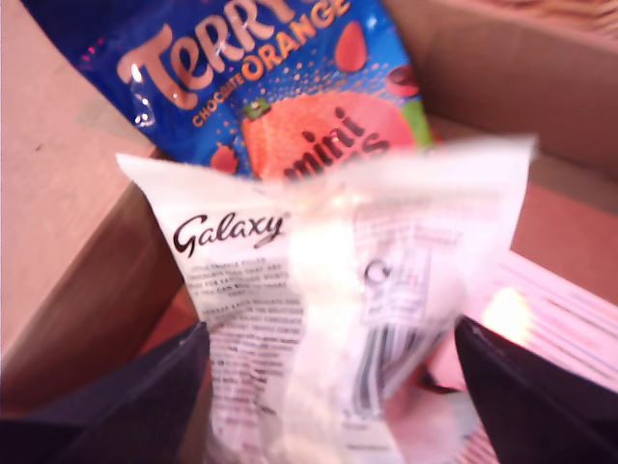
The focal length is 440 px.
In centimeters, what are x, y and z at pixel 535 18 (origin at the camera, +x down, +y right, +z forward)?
(-7.9, 8.0, 15.9)

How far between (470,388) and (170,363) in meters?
0.08

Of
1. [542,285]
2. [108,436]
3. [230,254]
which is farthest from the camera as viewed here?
[542,285]

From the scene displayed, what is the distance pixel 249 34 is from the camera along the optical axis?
0.558 ft

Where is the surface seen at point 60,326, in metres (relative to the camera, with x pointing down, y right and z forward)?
(0.031, -0.089, 0.153)

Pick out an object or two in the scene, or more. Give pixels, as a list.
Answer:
- crinkly white Galaxy bag (329,289)

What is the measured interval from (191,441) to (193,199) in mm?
98

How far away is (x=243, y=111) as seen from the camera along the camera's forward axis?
0.569 ft

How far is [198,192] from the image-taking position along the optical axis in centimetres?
14.4

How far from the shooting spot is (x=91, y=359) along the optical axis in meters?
0.18

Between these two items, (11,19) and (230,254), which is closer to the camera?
(230,254)

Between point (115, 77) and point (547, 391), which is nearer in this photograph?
point (547, 391)

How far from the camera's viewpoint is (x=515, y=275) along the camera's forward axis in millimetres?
183

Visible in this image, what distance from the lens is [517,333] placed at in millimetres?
175

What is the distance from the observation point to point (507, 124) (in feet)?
0.67

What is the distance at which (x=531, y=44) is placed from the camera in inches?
6.53

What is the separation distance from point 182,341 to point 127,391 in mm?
26

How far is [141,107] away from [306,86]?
6.3 cm
